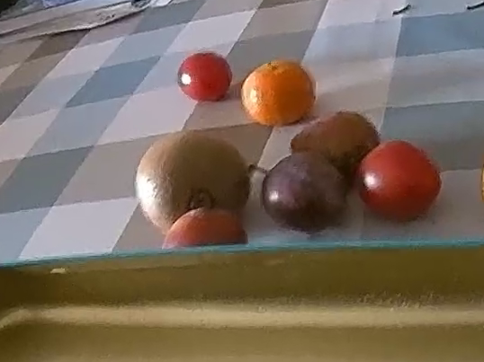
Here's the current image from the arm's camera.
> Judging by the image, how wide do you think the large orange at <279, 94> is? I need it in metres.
It measures about 0.042 metres.
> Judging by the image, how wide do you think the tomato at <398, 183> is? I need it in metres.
It measures about 0.035 metres.
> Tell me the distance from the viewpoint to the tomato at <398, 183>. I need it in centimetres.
Estimated at 28.3 centimetres.
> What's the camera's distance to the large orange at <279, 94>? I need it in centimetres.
Somewhere near 36.9 centimetres.
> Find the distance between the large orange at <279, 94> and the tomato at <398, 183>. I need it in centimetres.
11.9 centimetres
